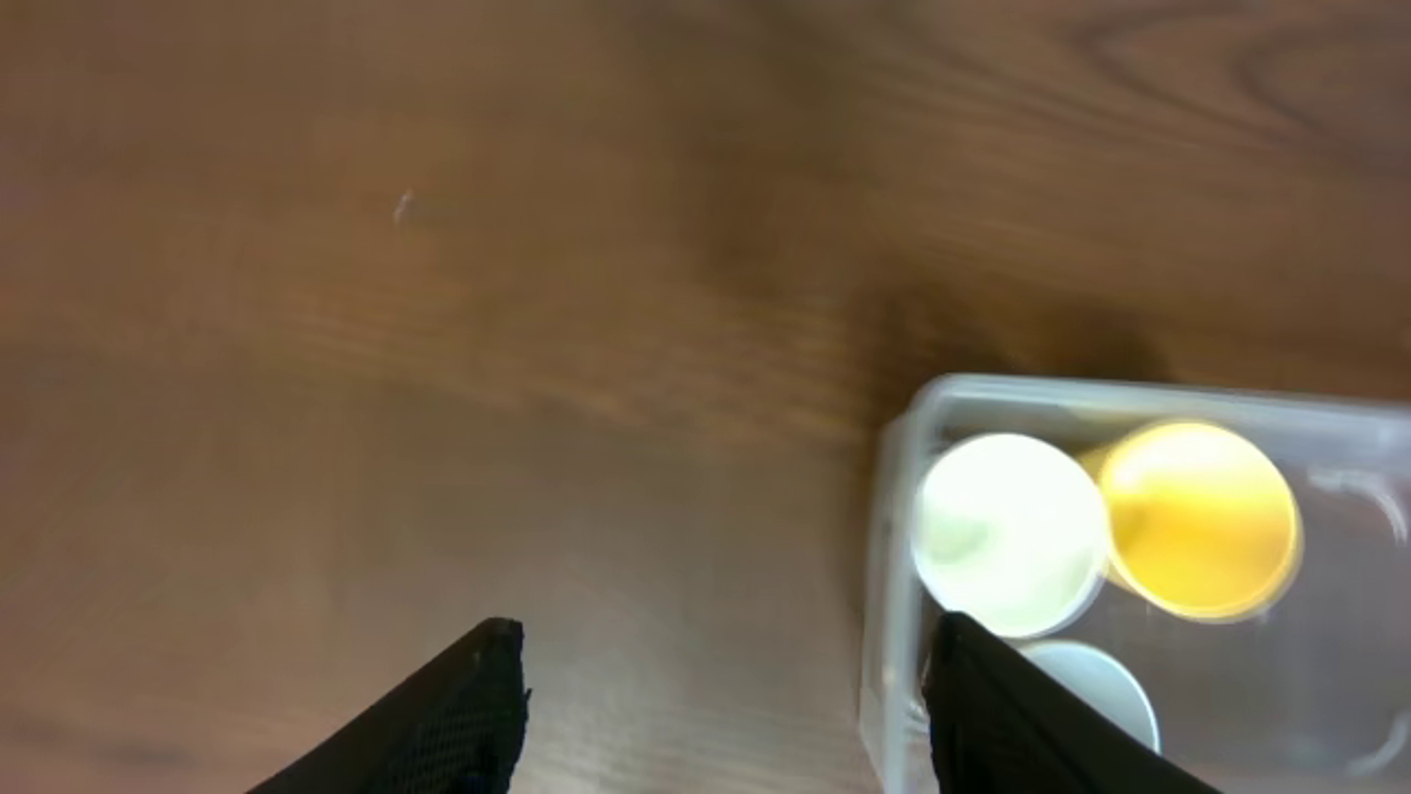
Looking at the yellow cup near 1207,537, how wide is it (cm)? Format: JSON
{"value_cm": 6.9}
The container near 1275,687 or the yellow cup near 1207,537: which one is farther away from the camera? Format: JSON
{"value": "container"}
